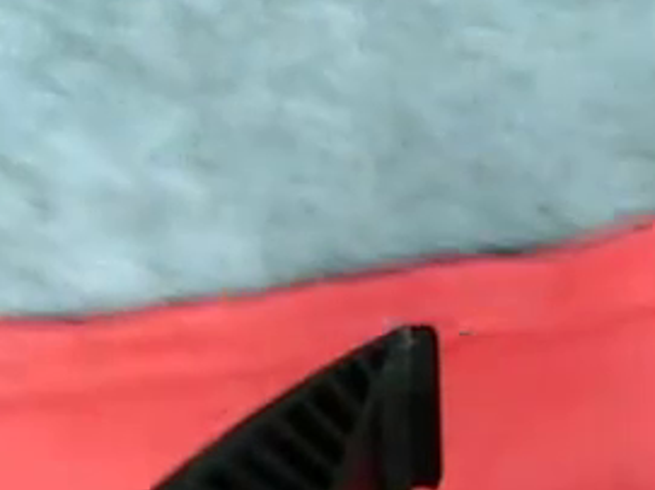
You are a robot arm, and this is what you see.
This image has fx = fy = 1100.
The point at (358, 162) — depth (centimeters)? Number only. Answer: 18.0
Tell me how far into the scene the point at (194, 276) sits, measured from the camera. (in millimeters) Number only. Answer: 197
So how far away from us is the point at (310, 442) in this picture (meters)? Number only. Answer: 0.116
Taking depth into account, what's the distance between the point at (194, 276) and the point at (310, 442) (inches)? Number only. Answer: 3.3
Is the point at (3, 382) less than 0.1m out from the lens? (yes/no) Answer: no
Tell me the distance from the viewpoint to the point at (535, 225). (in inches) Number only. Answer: 7.1
